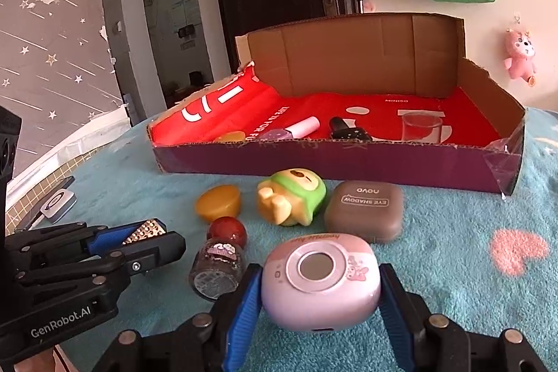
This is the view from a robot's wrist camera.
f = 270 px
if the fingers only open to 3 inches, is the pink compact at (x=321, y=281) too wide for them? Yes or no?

no

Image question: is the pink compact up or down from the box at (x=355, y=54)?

down

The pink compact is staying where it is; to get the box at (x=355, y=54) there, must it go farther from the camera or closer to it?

closer

